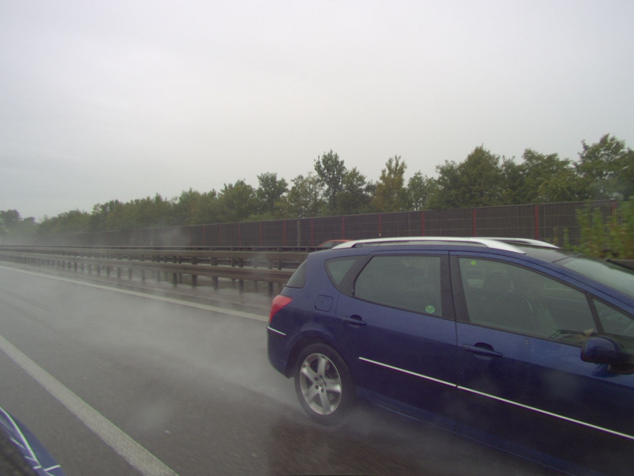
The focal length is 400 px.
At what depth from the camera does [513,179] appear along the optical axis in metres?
29.0

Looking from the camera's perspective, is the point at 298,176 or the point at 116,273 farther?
the point at 298,176

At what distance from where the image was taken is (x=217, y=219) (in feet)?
170

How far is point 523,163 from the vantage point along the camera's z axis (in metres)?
29.6

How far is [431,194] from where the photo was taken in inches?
1401

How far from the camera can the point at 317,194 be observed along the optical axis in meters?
44.9

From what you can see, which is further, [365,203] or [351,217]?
[365,203]

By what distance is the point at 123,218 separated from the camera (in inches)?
2812

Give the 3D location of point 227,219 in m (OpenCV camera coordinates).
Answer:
(-11.57, -2.34, 51.72)

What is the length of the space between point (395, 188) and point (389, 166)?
8.25 feet

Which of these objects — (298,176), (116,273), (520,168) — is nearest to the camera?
(116,273)

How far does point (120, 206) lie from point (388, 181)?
64.1 meters

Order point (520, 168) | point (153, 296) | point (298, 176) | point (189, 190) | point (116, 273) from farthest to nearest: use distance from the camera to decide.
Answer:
point (189, 190) → point (298, 176) → point (520, 168) → point (116, 273) → point (153, 296)

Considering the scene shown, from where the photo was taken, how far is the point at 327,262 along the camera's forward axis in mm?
3411

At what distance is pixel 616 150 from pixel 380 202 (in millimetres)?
17386

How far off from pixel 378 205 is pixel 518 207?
1261 centimetres

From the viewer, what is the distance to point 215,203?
54.7 meters

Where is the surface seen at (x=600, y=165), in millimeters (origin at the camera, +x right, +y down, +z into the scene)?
(18132, -4501, 24526)

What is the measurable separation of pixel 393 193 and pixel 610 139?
1645 cm

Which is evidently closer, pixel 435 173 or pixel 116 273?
pixel 116 273

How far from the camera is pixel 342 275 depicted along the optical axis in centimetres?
436

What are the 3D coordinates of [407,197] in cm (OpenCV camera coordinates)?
(814, -352, 3516)

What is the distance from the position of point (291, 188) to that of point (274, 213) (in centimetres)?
573
